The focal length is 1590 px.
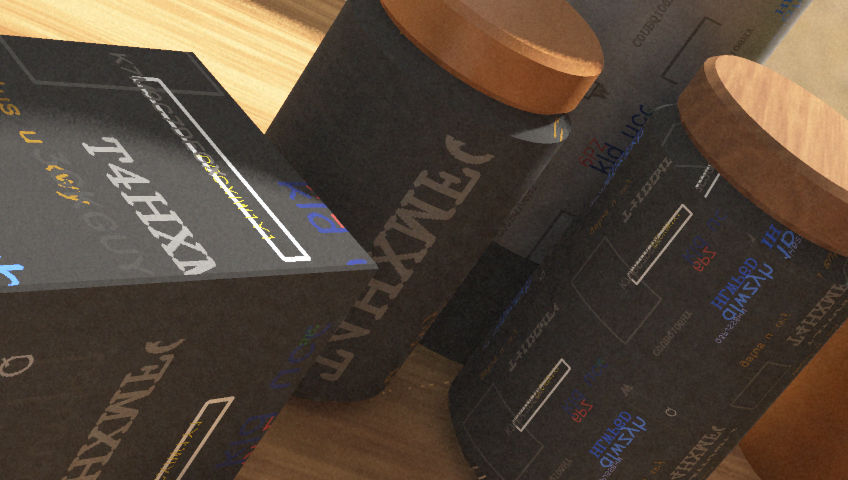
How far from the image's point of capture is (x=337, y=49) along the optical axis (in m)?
0.370

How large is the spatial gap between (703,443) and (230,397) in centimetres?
13.1

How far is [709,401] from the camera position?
15.28 inches

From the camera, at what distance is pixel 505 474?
16.03 inches

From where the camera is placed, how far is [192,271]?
0.288 metres

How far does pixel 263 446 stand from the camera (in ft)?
1.244

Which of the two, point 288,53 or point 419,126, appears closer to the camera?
point 419,126

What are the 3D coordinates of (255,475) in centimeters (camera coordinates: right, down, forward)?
(-3.9, 5.5, 36.9)

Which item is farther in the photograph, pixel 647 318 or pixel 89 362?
pixel 647 318

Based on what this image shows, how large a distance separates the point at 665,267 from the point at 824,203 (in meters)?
0.040

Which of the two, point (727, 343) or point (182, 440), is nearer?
point (182, 440)

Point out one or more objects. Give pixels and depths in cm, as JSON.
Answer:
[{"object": "jar", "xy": [426, 152], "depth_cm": 36.1}]

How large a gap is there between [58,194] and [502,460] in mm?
164

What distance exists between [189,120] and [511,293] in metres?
0.144

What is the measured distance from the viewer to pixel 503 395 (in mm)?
408

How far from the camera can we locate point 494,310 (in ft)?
1.485

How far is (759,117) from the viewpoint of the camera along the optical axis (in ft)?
1.219

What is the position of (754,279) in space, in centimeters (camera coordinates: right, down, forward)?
(7.7, 0.9, 37.1)
